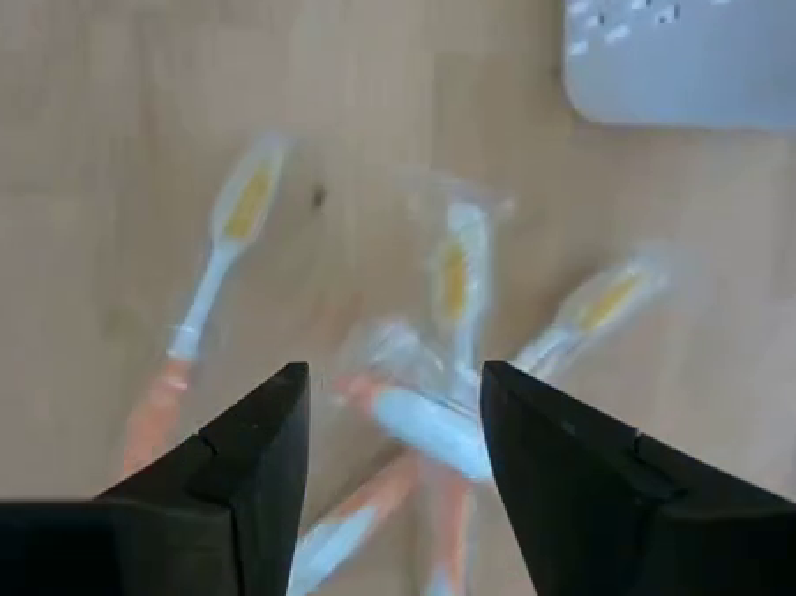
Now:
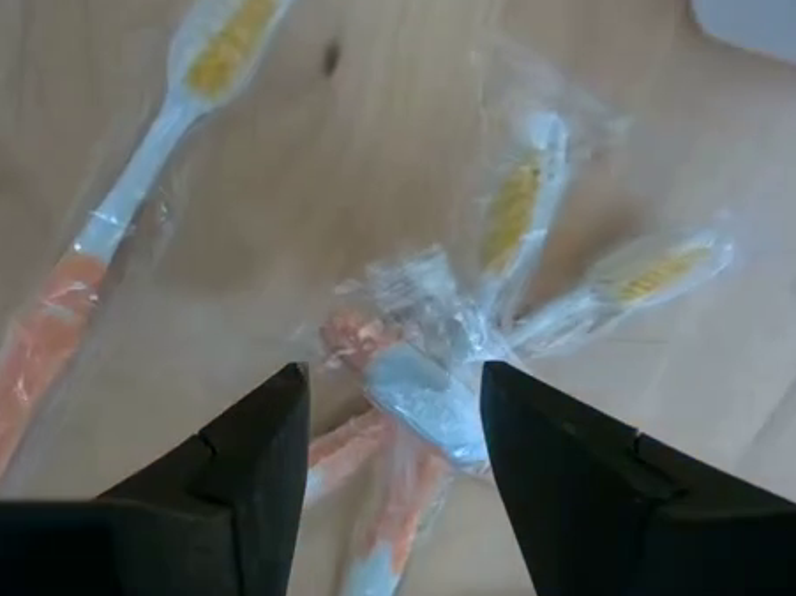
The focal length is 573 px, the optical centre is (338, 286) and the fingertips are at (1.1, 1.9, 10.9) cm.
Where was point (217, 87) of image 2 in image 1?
[246, 231]
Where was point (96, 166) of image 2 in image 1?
[176, 297]
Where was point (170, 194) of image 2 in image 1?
[225, 308]
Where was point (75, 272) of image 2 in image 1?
[169, 370]
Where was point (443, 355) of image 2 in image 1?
[434, 393]
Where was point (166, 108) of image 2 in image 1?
[215, 251]
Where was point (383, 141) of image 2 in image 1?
[366, 246]
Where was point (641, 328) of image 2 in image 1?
[617, 346]
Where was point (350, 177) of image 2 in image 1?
[348, 273]
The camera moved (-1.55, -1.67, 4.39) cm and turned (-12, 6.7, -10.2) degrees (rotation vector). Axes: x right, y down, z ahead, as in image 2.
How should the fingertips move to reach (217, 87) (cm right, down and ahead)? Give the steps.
Same point in image 1: (246, 231)
Lens distortion: small
Corrected for the turn = (246, 231) rotated by (12, -6.7, 10.2) degrees = (193, 80)
Parallax in x = 193 − 217 = -24 px
Pixels from centre = 193 − 338 = -145 px
Depth = (focal length × move right − pixels from centre × move ahead) / parallax = (573 × (-1.55) − (-145) × 4.39) / (-24) = (-888.15 − (-636.55)) / (-24) = -251.6 / (-24) = 10.5 cm
Right of the camera = (x − centre x) × depth / focal length = (217 − 338) × 10.5 / 573 = -2.2 cm
Down from the camera = (y − centre y) × depth / focal length = (87 − 286) × 10.5 / 573 = -3.6 cm
Offset = (right, down, depth) − fingertips = (-2.2, -3.6, 10.5) − (1.1, 1.9, 10.9) = (-3.3, -5.5, -0.4) cm
Is that point where the fingertips would close? no
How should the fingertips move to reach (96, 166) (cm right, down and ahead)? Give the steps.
Same point in image 1: (176, 297)
Lens distortion: small
Corrected for the turn = (176, 297) rotated by (12, -6.7, 10.2) degrees = (108, 137)
Parallax in y = 137 − 166 = -29 px
Pixels from centre = 137 − 286 = -149 px
Depth = (focal length × move down − pixels from centre × move ahead) / parallax = (573 × (-1.67) − (-149) × 4.39) / (-29) = (-956.91 − (-654.11)) / (-29) = -302.8 / (-29) = 10.4 cm
Right of the camera = (x − centre x) × depth / focal length = (96 − 338) × 10.4 / 573 = -4.4 cm
Down from the camera = (y − centre y) × depth / focal length = (166 − 286) × 10.4 / 573 = -2.2 cm
Offset = (right, down, depth) − fingertips = (-4.4, -2.2, 10.4) − (1.1, 1.9, 10.9) = (-5.5, -4.1, -0.5) cm
Is that point where the fingertips would close? no
